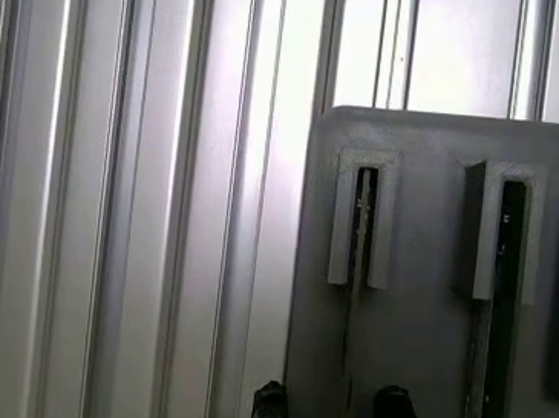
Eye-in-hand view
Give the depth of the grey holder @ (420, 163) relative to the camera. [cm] 17.2 centimeters.
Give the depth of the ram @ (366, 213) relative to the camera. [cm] 15.3 centimeters.
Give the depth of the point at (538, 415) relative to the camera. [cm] 16.5 centimeters.
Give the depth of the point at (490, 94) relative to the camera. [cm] 17.6 centimeters.
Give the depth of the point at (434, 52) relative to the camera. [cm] 17.8 centimeters.
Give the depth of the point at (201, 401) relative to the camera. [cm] 18.0 centimeters.
